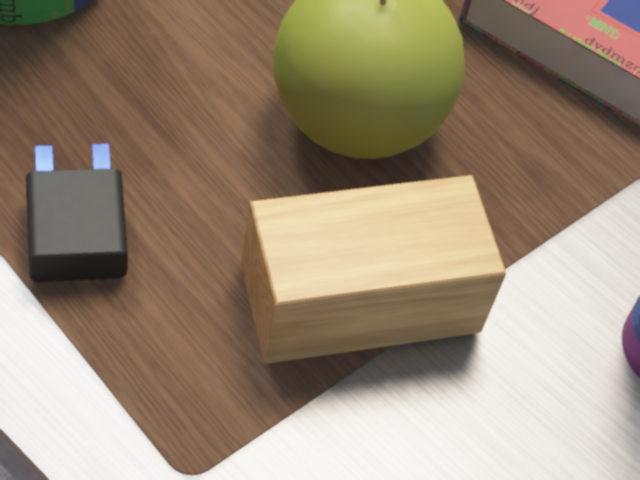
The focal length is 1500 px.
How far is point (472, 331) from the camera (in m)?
0.57
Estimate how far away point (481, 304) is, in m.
0.56
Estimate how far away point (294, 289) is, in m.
0.52
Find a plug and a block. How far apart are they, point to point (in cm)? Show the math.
Plug: at (76, 220), depth ≈ 55.9 cm
Block: at (369, 267), depth ≈ 53.3 cm
Gap in the image plane ≈ 11.0 cm
Depth gap = 55.9 - 53.3 = 2.6 cm
Total distance = √(gap in the image plane² + depth gap²) = √(11.0² + 2.6²) = 11.3 cm
